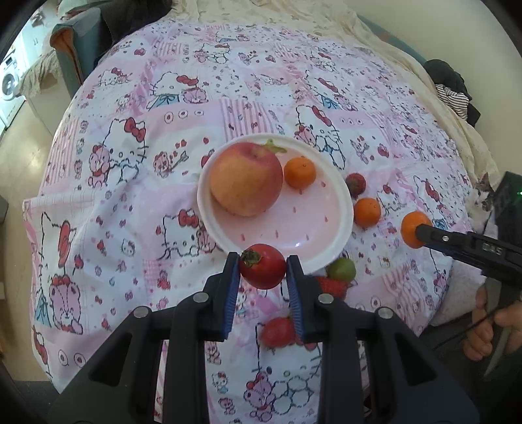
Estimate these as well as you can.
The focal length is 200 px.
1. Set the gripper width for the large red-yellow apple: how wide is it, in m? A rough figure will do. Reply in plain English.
The span of the large red-yellow apple from edge to edge is 0.08 metres.
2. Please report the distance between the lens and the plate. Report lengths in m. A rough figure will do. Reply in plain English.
In camera coordinates, the plate has a depth of 0.26 metres.
